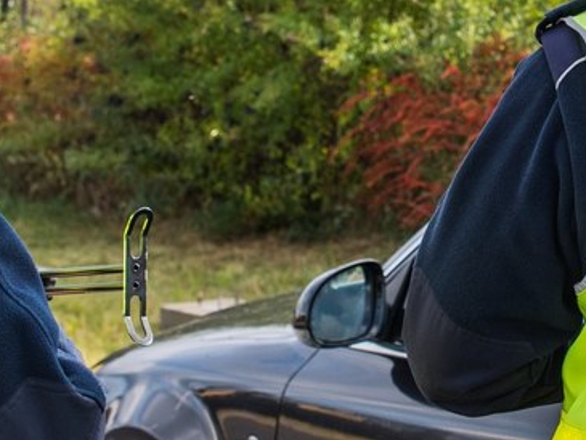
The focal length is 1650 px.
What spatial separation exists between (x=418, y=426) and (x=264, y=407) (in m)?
0.52

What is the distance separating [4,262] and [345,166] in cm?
794

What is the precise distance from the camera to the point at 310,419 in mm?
3544

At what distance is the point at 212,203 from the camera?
10546 millimetres

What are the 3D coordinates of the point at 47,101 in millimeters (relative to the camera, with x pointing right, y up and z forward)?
(-1757, 859, 12161)

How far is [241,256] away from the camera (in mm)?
9850

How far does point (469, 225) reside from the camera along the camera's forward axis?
1.91 m

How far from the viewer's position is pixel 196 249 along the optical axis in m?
10.2

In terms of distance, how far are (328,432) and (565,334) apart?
1593 millimetres

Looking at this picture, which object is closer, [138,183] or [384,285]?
[384,285]

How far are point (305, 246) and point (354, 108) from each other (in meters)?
1.03

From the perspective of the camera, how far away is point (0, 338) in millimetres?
1877

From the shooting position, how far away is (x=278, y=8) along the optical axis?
977cm

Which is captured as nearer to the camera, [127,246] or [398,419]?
[127,246]

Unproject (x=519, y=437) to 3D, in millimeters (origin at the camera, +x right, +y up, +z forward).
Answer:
(413, -397, 3018)

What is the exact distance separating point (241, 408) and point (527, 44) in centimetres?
536

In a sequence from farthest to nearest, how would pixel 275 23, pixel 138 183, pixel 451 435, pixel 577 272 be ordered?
pixel 138 183 > pixel 275 23 > pixel 451 435 > pixel 577 272

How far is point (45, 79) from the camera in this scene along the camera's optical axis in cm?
1218

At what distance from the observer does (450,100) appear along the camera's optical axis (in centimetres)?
894

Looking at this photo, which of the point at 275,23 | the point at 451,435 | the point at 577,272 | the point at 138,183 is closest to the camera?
the point at 577,272

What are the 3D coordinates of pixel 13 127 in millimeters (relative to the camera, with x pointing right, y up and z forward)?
(-2013, 680, 12300)

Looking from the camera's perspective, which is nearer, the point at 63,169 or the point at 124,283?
the point at 124,283

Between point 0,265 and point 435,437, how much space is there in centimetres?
150
